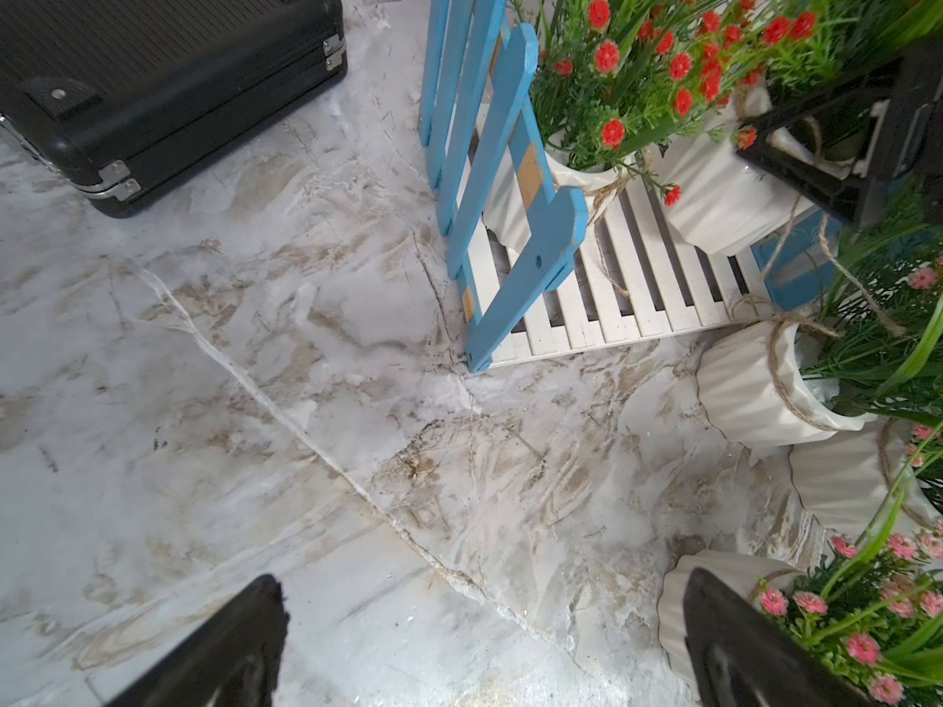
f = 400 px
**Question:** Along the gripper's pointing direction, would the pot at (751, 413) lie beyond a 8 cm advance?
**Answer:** yes

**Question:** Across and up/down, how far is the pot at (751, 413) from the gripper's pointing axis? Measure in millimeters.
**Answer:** 197 mm to the right, 73 mm down

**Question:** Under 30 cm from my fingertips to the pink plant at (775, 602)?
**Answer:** yes

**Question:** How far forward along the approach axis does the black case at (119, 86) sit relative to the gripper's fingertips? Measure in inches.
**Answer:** 7.8 in

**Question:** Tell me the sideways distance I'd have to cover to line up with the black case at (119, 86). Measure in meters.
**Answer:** 0.201 m to the left

